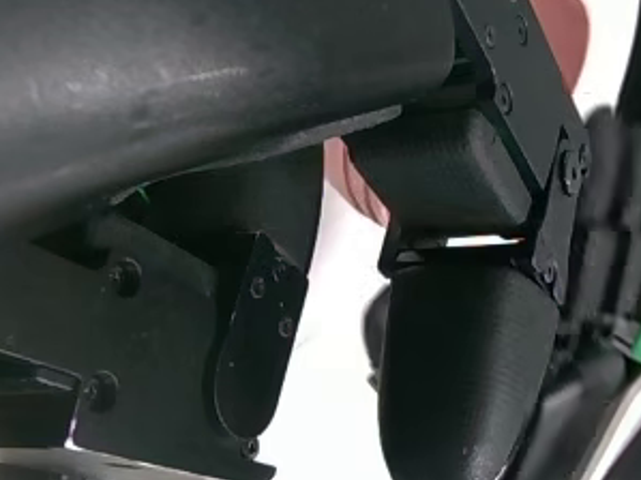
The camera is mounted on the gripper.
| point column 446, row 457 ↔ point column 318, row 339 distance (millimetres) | 401 |
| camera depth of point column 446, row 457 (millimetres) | 113 |
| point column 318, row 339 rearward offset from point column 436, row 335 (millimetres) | 395 |
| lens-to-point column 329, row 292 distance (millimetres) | 489 |
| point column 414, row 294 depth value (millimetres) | 118 |
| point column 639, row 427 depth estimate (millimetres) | 1482 |
